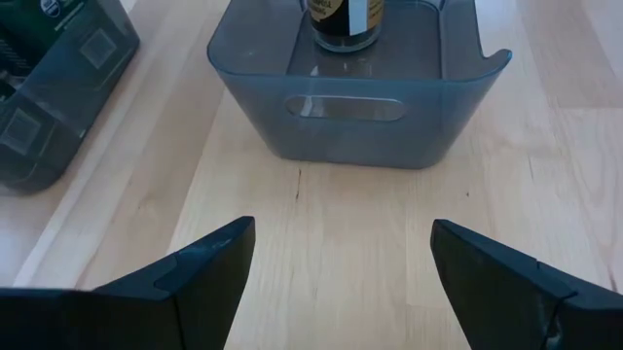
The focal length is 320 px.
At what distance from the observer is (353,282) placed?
0.166 meters

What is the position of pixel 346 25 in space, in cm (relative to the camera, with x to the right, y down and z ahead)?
(2.3, -11.1, 22.8)

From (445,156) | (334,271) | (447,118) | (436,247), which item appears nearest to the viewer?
(436,247)

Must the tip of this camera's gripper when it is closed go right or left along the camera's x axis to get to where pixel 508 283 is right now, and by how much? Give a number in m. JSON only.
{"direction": "right", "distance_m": 0.034}

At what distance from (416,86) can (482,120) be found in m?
0.104

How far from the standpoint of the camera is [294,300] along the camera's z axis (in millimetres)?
165

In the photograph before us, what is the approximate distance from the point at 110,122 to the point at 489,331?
281 mm

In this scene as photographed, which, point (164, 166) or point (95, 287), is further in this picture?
point (164, 166)

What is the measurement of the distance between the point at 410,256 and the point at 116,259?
0.568 ft

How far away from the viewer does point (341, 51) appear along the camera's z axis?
0.820 feet

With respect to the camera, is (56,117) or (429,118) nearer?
(429,118)

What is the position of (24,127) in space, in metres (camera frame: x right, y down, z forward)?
(-0.192, -0.034, 0.207)

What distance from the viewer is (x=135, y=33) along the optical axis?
28.6cm

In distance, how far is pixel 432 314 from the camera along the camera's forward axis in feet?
0.505

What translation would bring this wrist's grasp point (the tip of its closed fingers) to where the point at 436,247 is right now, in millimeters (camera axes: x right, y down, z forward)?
(31, 4, -5)

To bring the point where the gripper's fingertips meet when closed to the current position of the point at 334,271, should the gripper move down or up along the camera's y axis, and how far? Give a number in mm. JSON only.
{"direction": "down", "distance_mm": 31}

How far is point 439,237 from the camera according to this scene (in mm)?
103

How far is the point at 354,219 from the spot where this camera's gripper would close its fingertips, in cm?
7.5

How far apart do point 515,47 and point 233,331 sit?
271mm

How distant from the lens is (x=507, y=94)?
0.699 ft

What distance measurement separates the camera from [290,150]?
0.631 feet

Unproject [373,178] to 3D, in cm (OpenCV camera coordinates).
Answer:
(3.6, 0.0, 19.5)

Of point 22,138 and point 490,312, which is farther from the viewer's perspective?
point 22,138

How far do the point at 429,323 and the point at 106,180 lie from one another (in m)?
0.225

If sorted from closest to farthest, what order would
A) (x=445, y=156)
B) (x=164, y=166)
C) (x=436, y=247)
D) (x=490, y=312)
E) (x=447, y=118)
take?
(x=490, y=312) → (x=436, y=247) → (x=447, y=118) → (x=445, y=156) → (x=164, y=166)

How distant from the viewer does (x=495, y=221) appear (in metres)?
0.172

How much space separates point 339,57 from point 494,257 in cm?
21.3
